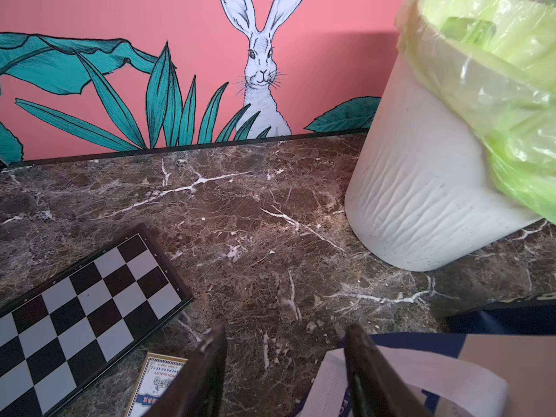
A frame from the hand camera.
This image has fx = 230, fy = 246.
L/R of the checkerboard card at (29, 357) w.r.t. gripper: left
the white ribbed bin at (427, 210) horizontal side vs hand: right
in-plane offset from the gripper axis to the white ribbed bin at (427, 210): right 17.7 centimeters / down 4.8 centimeters
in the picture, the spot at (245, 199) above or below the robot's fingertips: above
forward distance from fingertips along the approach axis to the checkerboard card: 10.1 centimeters
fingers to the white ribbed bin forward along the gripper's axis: 18.6 centimeters
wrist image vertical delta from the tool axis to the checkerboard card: down 18.1 centimeters
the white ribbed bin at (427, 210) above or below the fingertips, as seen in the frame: above
